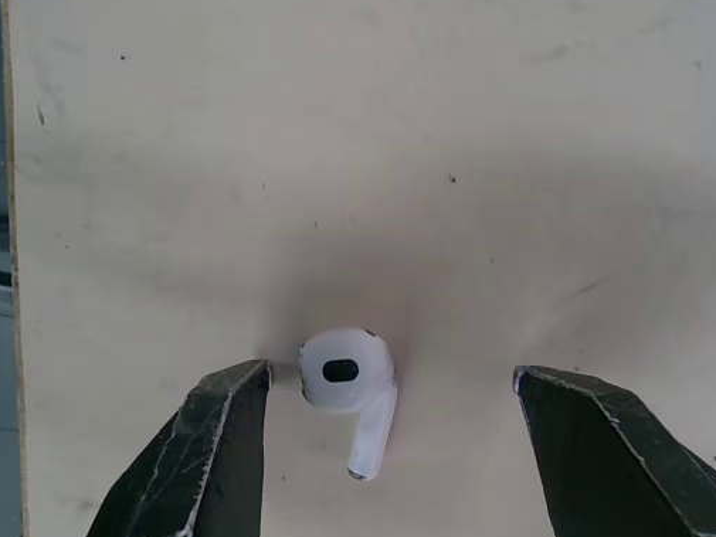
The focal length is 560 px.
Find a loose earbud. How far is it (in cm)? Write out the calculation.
Location: (342, 370)
Endpoints: (319, 408), (396, 398)
Span in the image = √((396 - 319)² + (408 - 398)²) = 78 px
Physical span ≈ 1.5 cm
Distance from the camera = focal length · physical span / span in the image = 560 · 1.5 / 78 = 10.8 cm
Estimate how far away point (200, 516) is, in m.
0.063
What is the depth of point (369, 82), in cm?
9.0
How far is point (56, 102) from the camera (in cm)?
9.3
